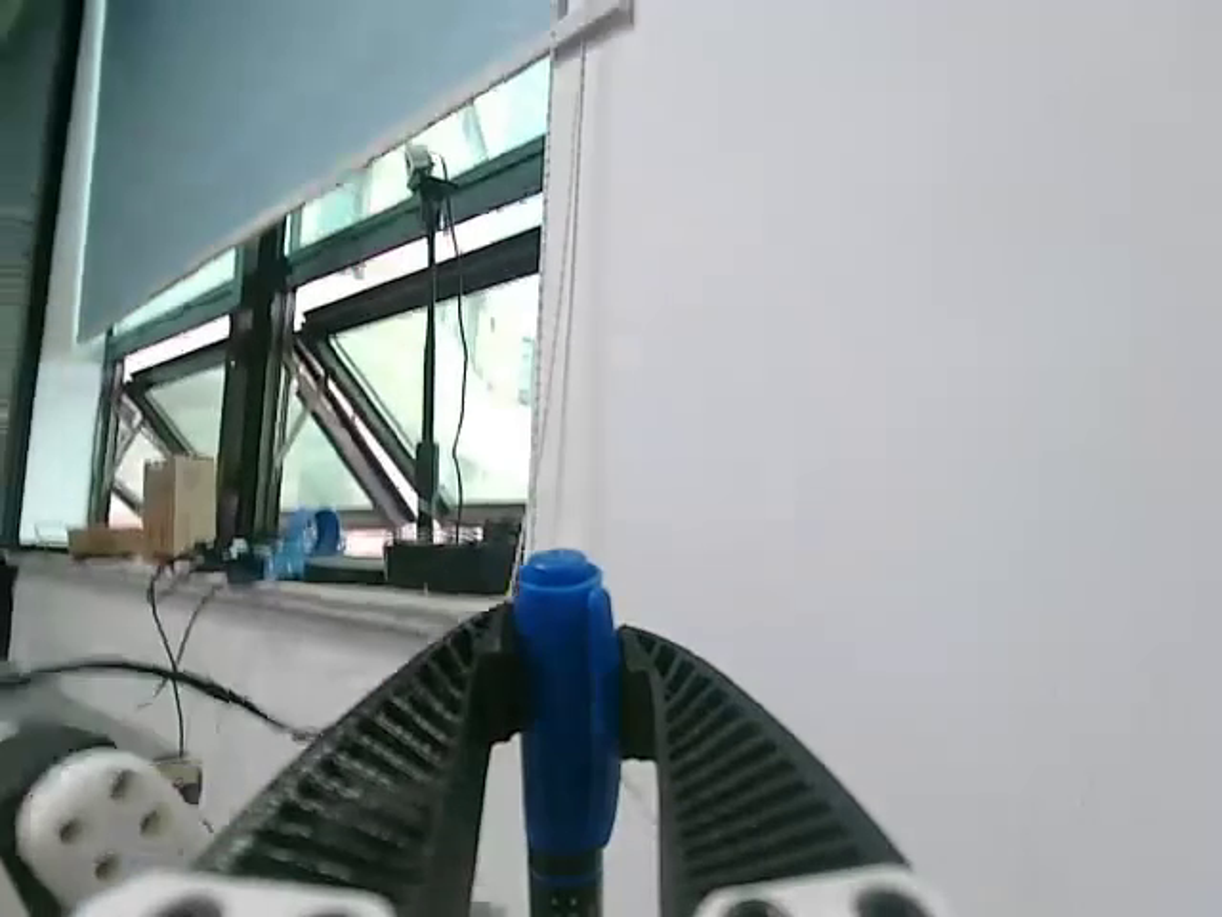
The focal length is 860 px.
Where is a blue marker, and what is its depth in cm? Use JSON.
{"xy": [562, 606], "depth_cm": 11.6}
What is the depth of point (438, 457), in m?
1.138
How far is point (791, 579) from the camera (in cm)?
58.1
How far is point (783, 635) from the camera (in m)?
0.582
